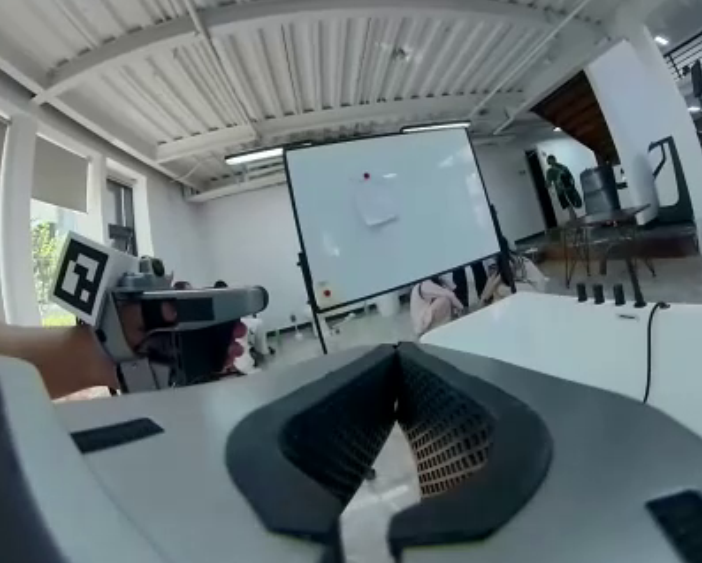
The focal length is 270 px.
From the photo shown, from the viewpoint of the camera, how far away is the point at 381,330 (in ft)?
12.02

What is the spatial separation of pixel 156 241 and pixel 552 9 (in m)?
5.38

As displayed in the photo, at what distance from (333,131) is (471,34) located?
2420 millimetres

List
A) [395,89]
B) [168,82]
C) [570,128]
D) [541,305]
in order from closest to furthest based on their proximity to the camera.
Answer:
1. [541,305]
2. [168,82]
3. [395,89]
4. [570,128]

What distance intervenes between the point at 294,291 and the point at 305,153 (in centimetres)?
337.4

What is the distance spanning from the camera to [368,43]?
181.6 cm

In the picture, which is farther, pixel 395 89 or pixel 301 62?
pixel 395 89

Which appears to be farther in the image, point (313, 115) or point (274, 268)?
point (274, 268)

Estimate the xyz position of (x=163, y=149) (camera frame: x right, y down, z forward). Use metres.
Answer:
(-2.452, -1.500, 2.839)

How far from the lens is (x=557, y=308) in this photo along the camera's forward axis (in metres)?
1.09

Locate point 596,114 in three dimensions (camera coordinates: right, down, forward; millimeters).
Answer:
(4062, -2563, 2683)

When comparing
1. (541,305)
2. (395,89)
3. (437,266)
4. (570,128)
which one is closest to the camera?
(541,305)

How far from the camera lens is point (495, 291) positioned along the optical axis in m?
2.47

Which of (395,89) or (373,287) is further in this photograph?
(395,89)

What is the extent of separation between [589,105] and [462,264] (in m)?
4.22

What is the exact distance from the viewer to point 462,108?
318.1cm

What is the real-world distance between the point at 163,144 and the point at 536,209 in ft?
21.37

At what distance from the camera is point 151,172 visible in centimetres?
316.7

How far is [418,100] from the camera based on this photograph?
9.761ft

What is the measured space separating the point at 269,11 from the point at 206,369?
6.910 ft

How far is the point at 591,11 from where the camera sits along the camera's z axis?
1.15 metres

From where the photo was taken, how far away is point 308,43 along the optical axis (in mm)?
1730

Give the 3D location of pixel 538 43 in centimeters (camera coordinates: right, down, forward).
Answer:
(211.5, -264.2, 178.1)
